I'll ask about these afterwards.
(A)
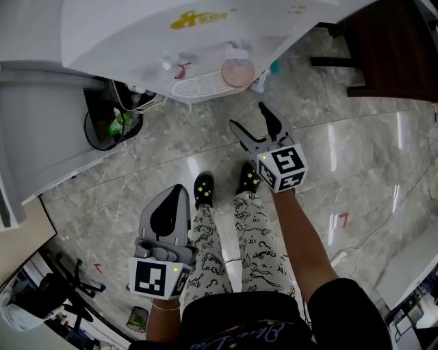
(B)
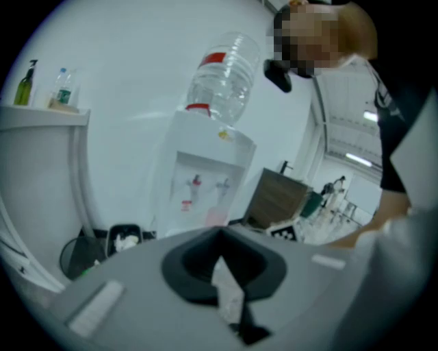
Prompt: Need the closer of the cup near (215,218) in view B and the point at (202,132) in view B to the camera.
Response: point at (202,132) in view B

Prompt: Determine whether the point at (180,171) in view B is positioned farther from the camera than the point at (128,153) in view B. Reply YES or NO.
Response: NO

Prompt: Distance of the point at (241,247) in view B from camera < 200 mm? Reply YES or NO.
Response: YES

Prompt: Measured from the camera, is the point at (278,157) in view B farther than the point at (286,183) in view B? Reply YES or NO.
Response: YES

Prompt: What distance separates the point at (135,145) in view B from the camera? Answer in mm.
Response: 402

